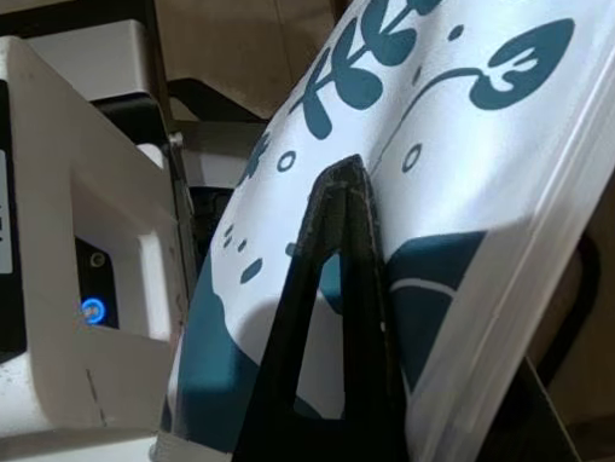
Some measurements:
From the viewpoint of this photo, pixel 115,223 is 41.0 centimetres away.
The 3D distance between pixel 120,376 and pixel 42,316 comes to 8.3 centimetres.
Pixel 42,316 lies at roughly 25.8 centimetres from the camera.
